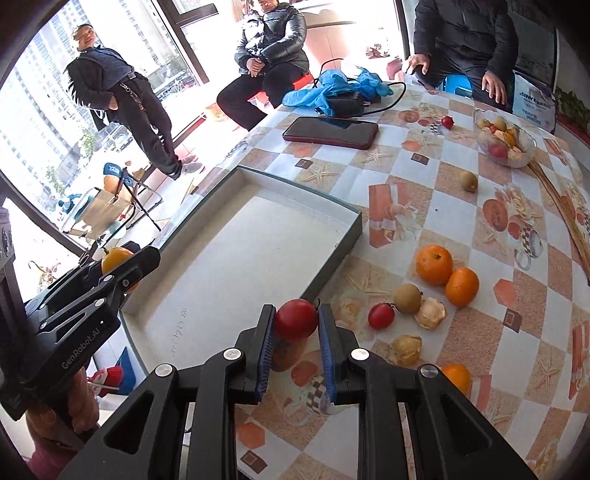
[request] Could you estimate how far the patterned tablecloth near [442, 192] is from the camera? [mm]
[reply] roughly 240 mm
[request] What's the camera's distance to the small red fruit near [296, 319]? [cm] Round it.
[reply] roughly 11 cm
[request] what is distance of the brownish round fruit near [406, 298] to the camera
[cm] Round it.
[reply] roughly 18 cm
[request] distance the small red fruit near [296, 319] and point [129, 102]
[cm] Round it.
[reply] roughly 151 cm
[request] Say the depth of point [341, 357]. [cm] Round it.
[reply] roughly 8 cm
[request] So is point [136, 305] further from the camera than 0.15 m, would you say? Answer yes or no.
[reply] yes
